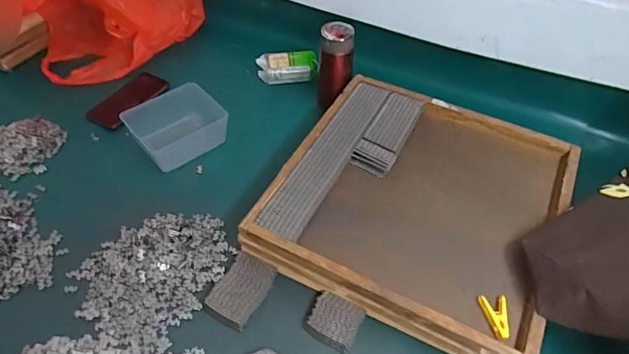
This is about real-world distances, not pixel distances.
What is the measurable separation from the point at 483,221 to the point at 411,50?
0.445 m

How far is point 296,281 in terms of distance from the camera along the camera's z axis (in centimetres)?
61.5

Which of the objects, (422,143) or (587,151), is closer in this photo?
(422,143)

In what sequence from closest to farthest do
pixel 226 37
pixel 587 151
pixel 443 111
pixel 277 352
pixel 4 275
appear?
pixel 277 352
pixel 4 275
pixel 443 111
pixel 587 151
pixel 226 37

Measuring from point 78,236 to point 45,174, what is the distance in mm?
129

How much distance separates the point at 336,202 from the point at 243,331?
23.1 cm

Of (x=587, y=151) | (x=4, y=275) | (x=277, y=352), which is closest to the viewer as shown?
(x=277, y=352)

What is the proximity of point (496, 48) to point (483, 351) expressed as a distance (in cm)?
60.8

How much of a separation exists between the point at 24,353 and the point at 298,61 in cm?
70.8

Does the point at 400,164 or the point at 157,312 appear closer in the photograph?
the point at 157,312

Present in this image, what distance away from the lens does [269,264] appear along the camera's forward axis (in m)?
0.619

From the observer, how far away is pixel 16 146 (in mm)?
773

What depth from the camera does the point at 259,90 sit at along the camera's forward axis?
38.65 inches

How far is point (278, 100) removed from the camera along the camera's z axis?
38.42 inches

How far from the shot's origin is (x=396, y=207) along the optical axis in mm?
653

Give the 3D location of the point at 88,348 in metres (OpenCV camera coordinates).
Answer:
(-0.294, 0.223, 0.539)

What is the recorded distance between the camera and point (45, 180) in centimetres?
76.7

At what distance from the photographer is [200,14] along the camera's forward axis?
1.064 metres

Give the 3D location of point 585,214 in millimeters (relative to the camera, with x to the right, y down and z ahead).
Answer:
(369, 52, 583)

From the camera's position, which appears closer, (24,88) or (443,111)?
(443,111)

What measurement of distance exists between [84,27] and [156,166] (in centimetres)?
45.3

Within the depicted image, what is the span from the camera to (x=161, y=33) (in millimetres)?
918

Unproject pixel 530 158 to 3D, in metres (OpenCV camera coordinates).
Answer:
(0.353, -0.029, 0.706)
